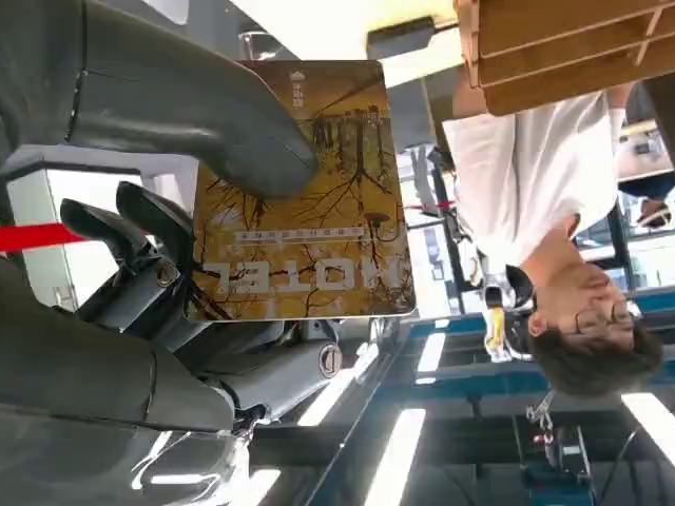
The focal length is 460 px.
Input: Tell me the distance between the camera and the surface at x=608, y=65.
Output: ~33.1 cm.
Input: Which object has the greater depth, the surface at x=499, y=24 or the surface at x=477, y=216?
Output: The surface at x=477, y=216.
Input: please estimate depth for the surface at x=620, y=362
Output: ~92.0 cm.
